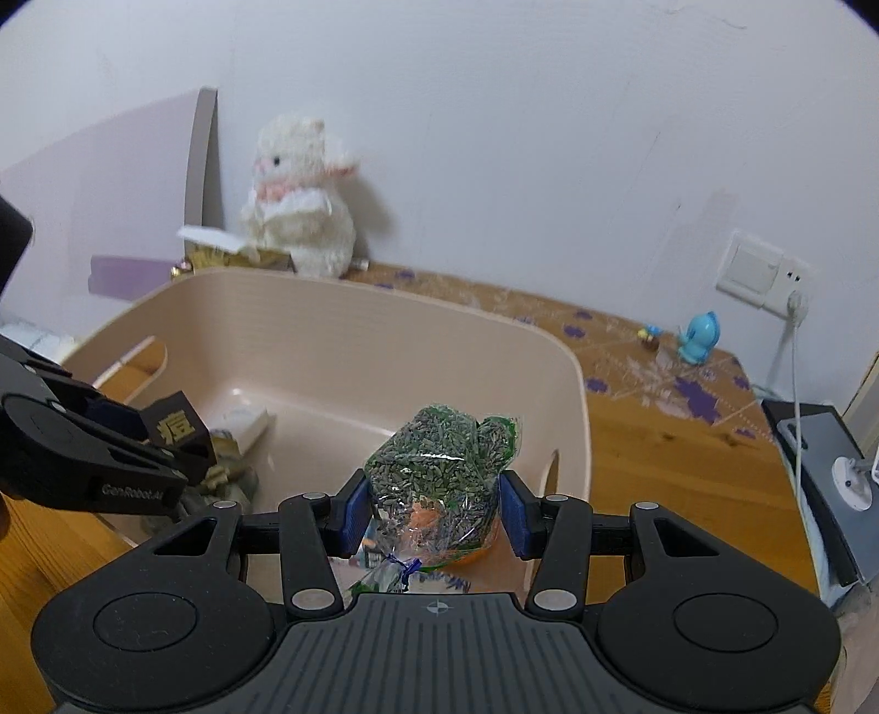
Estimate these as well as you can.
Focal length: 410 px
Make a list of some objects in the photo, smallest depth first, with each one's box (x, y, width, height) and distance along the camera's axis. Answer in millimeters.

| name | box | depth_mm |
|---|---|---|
| beige plastic bin | [65, 269, 525, 325] | 300 |
| white plush toy | [241, 115, 115, 162] | 427 |
| blue toy figurine | [678, 311, 42, 54] | 431 |
| small yellow toy | [637, 325, 25, 27] | 467 |

